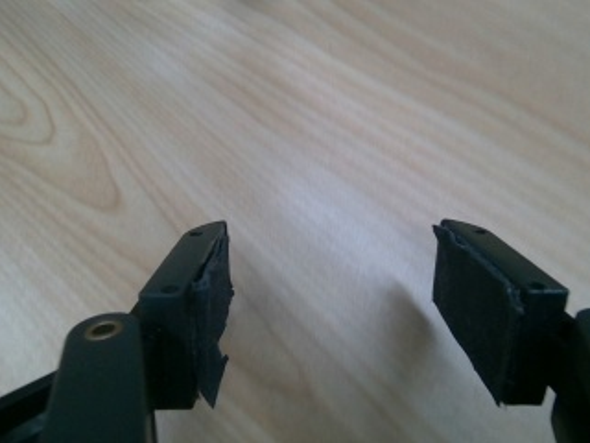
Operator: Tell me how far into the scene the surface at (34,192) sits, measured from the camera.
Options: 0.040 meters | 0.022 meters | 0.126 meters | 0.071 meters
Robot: 0.126 meters
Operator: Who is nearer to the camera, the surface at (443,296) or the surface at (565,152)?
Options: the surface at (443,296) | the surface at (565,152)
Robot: the surface at (443,296)
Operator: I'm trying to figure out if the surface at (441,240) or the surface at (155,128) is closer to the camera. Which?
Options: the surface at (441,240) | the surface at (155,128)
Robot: the surface at (441,240)
